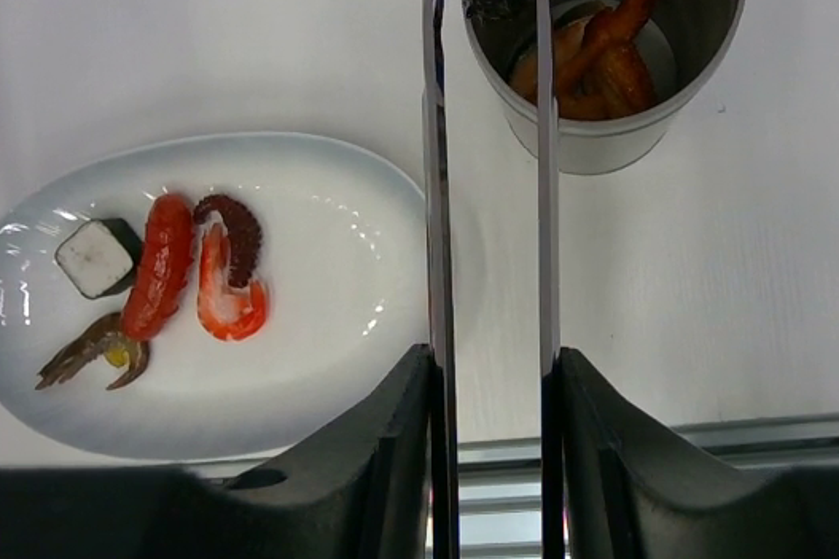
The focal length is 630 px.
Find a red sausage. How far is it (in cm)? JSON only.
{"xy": [156, 284], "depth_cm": 38.1}
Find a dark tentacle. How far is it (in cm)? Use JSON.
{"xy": [236, 228], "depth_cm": 38.4}
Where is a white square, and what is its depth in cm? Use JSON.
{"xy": [97, 255], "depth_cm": 38.2}
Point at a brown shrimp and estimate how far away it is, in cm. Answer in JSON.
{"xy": [93, 355], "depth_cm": 40.2}
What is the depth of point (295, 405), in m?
0.392
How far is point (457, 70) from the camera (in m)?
0.383
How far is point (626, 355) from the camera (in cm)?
38.3
